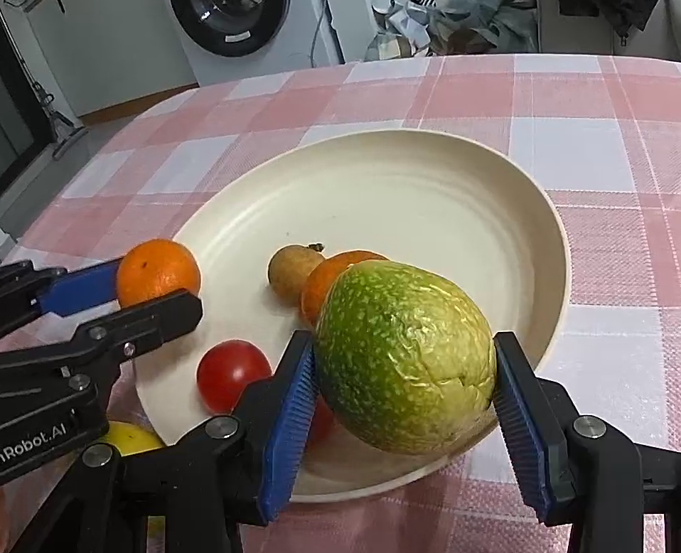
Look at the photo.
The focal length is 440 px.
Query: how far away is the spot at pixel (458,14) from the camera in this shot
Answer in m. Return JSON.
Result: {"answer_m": 1.403}
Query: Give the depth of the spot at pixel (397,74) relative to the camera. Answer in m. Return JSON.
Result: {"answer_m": 0.363}
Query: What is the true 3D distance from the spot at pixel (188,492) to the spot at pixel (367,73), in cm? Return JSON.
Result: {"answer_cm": 39.5}
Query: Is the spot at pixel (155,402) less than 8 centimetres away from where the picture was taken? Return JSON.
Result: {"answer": false}
